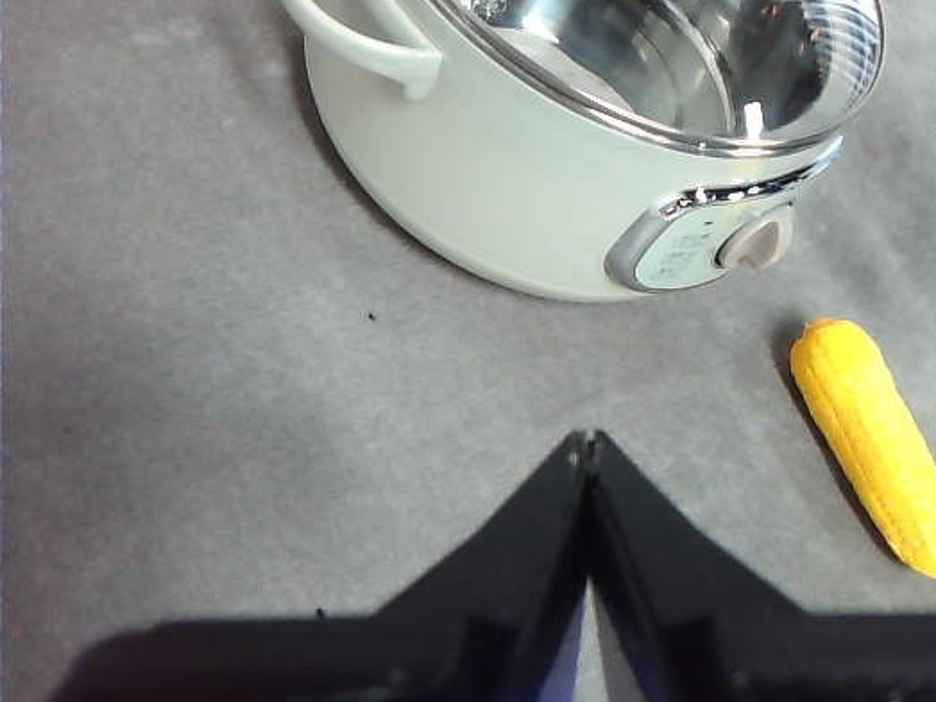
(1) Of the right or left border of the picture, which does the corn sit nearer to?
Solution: Right.
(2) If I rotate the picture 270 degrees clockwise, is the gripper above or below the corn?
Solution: Below.
